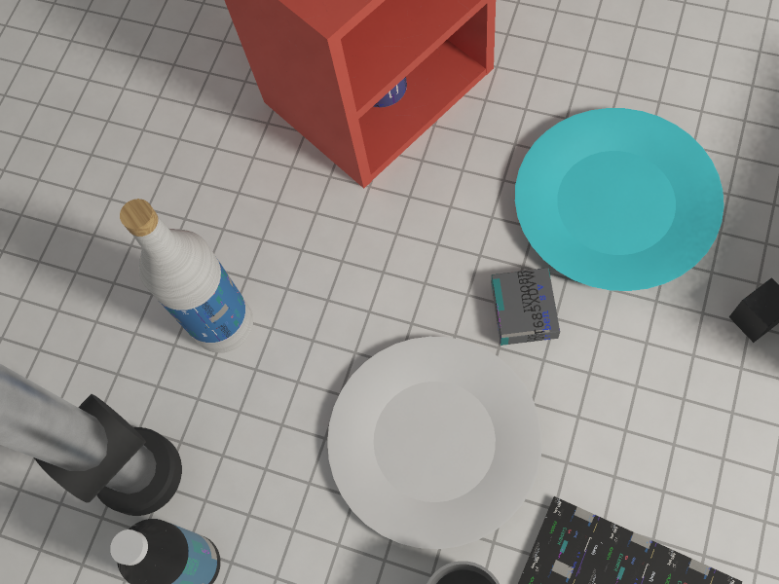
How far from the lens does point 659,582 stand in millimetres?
936

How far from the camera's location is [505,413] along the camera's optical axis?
3.326 ft

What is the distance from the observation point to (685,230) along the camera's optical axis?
3.526 ft

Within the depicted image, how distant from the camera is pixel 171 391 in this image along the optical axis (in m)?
1.068

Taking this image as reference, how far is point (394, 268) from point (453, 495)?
11.14 inches

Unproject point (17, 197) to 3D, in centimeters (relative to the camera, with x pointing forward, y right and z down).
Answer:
(118.5, -48.9, -12.5)

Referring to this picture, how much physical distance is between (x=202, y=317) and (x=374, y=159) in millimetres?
318

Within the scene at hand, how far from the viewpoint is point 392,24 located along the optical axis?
3.402 feet

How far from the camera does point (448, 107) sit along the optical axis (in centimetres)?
116.9

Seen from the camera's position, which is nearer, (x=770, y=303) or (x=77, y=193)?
(x=770, y=303)

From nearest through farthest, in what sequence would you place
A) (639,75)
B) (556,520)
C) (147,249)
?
(147,249) → (556,520) → (639,75)

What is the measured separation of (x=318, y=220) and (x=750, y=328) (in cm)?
52.5

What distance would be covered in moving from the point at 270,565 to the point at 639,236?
0.573 metres

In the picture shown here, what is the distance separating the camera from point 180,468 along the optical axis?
1025 millimetres

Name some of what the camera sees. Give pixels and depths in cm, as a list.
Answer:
- block [759, 310]: 98.2 cm

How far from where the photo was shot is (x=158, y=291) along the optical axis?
2.969 ft

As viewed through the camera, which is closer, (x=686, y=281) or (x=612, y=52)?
(x=686, y=281)

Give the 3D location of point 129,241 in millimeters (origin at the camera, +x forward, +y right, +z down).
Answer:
(1146, -330, -64)
